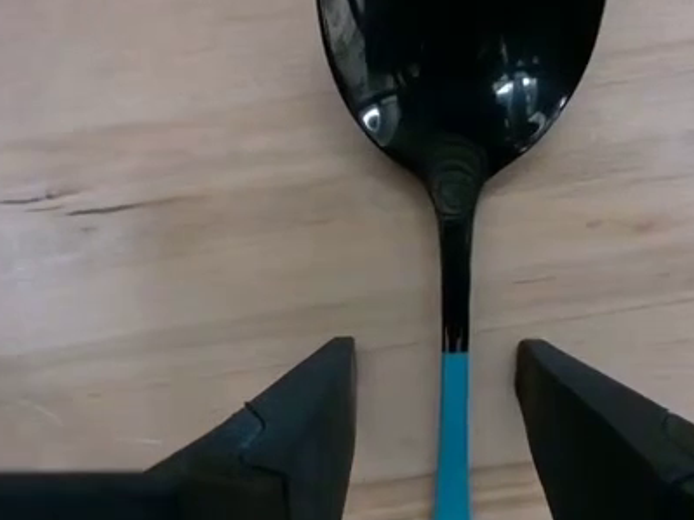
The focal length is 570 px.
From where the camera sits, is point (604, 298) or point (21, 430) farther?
point (21, 430)

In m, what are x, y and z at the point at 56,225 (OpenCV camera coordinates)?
(-0.051, -0.006, 0.104)

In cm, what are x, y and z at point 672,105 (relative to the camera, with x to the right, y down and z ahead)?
(5.1, -2.4, 8.3)

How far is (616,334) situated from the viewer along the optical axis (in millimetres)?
94

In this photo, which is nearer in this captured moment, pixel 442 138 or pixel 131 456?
pixel 442 138

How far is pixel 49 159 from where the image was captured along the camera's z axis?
101 millimetres

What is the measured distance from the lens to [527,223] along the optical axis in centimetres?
9.2

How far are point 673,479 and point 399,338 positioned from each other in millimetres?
52

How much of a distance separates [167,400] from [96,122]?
0.052 meters

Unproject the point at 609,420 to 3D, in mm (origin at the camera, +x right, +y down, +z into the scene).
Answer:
(34, 21, 70)

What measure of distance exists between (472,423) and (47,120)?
0.299ft

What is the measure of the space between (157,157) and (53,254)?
0.028 m

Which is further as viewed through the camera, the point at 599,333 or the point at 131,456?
the point at 131,456

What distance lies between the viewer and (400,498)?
0.110 meters

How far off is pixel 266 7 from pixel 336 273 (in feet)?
0.144

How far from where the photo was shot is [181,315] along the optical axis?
106 mm

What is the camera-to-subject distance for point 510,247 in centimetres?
9.3

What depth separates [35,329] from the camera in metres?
0.111

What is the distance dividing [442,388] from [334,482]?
0.083 ft

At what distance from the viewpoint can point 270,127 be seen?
94 mm

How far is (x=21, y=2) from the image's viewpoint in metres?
0.094
